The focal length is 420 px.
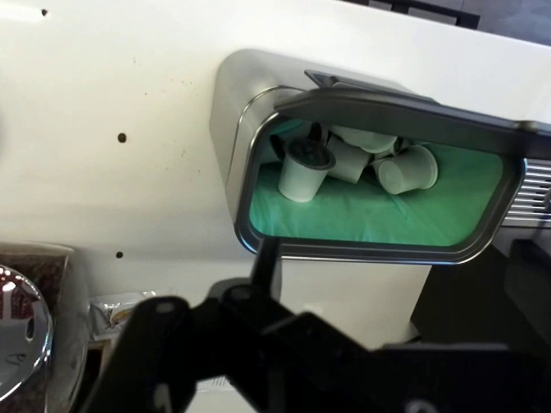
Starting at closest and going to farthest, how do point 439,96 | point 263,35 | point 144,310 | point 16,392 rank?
1. point 144,310
2. point 16,392
3. point 263,35
4. point 439,96

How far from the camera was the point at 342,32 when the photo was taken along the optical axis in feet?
1.514

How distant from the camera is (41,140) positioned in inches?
17.95

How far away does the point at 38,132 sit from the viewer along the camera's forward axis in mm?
453

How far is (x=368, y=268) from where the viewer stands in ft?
2.118

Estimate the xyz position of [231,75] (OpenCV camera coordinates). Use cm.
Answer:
(-4.0, -12.1, 39.5)

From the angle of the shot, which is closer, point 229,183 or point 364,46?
point 229,183

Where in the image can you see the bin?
(231, 126)

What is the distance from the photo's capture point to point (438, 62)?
1.639ft

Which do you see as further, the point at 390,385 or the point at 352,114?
the point at 352,114

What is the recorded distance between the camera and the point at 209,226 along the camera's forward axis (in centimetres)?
54.6

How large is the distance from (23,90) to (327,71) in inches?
12.08

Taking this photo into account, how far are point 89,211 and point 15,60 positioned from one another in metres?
0.168

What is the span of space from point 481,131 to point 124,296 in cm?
49.2

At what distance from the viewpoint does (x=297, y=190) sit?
388mm

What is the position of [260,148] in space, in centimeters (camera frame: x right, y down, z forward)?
(-0.9, -3.8, 28.1)

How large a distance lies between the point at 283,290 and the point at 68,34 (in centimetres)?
41.3

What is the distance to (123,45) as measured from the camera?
0.428m
